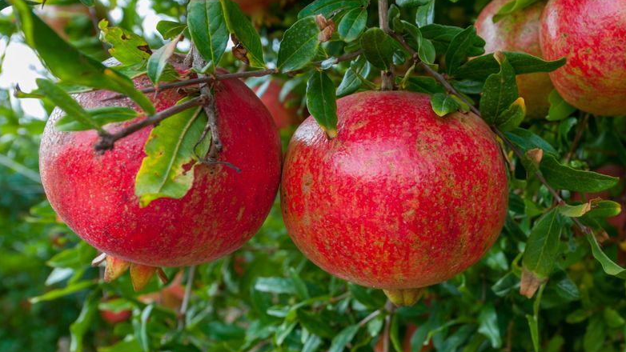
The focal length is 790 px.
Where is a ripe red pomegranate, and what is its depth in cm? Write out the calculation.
Position in the image: (165, 219)
Opposite edges: (48, 197), (278, 174)
Apparent span = √((278 − 48)² + (197 − 174)²) = 231 px
True span ≈ 10.5 cm
Distance = focal length × true span ÷ apparent span = 790 × 10.5 ÷ 231 = 35.9 cm
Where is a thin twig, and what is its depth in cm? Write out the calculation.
Position in the image: (144, 123)
Opposite edges: (94, 146), (204, 98)
Apparent span = √((204 − 94)² + (146 − 98)²) = 120 px
True span ≈ 4.5 cm
Distance = focal length × true span ÷ apparent span = 790 × 4.5 ÷ 120 = 29.6 cm
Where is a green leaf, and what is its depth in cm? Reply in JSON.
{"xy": [73, 59], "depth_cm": 28.5}
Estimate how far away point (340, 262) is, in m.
0.373
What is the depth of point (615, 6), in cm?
42.9
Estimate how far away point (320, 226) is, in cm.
37.0
